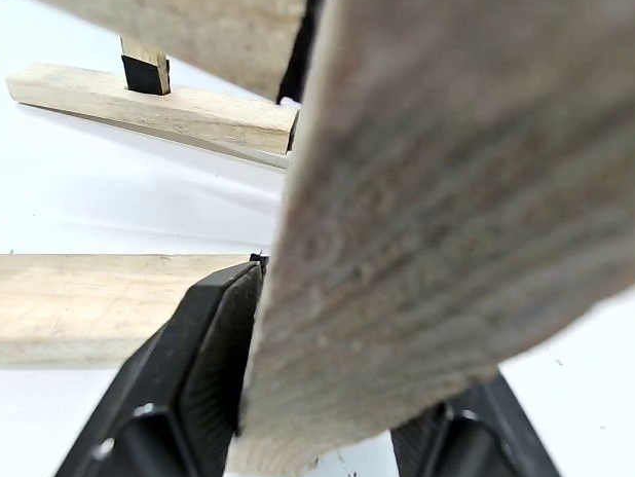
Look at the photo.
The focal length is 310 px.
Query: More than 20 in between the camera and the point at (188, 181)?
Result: no
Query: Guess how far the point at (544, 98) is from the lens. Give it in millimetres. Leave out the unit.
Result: 35
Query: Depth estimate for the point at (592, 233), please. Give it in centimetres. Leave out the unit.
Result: 4.1
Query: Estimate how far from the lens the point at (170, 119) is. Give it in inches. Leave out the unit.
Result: 8.8
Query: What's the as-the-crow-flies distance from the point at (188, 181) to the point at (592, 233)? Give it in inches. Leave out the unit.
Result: 8.2
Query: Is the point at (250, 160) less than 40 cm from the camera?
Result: yes
